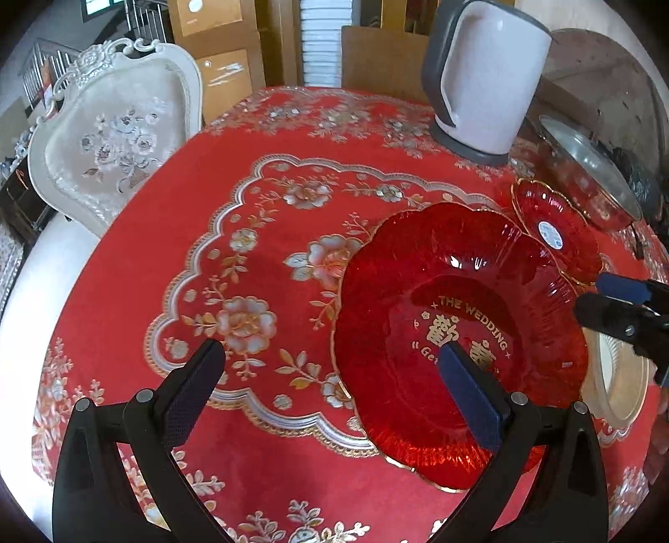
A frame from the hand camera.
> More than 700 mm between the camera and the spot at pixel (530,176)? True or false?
False
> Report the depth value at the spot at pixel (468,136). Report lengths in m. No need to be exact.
0.28 m
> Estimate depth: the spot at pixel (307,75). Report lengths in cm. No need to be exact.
75 cm
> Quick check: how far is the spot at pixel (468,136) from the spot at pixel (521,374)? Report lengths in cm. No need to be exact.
30 cm
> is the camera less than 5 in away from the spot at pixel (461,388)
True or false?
True
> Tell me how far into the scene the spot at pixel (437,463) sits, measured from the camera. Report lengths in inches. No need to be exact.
4 in
